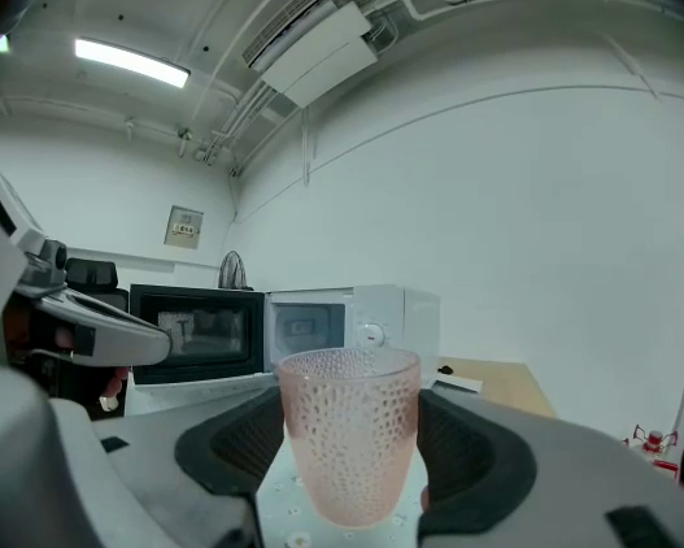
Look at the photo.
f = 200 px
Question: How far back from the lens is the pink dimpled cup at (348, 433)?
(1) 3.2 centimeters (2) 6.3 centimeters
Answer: (2)

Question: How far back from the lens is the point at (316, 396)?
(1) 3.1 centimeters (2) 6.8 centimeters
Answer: (2)

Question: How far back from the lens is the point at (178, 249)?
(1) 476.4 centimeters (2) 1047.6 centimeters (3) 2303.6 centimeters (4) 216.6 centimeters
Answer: (4)

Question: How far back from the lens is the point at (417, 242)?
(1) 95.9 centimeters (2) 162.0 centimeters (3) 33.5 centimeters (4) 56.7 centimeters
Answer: (1)

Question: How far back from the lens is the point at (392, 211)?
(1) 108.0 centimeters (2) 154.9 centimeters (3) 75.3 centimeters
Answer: (1)

